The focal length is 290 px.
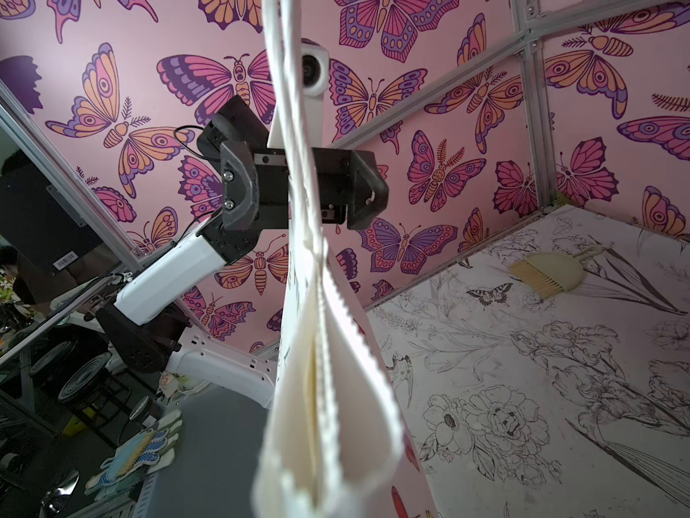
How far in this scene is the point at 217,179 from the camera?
2.131 ft

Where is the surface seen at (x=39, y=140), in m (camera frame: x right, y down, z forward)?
(-0.627, -0.226, 0.528)

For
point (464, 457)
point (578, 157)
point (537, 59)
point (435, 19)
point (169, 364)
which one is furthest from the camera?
point (578, 157)

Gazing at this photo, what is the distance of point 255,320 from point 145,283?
19.53 inches

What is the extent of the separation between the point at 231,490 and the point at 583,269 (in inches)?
31.82

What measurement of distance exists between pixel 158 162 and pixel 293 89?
2.207 feet

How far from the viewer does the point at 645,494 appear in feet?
1.242

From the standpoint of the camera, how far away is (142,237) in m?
0.658

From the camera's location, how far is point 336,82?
632 mm

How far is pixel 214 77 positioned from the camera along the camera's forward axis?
1.883 feet

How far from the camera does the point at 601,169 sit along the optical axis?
701 mm

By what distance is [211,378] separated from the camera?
0.454 meters

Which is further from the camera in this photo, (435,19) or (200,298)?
(200,298)

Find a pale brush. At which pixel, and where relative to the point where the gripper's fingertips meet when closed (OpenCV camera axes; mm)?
(549, 271), offset (433, -25, 563)

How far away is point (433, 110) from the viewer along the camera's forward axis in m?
0.706

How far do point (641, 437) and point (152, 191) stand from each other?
3.012 ft

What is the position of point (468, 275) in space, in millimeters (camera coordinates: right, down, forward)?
(297, 36, 750)

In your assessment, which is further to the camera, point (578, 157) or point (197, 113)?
point (578, 157)
